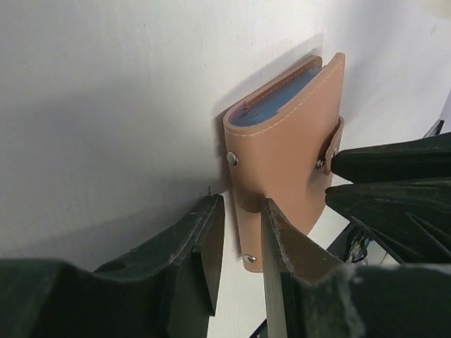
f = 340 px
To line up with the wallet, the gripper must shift right.
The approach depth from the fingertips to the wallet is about 1.7 cm.
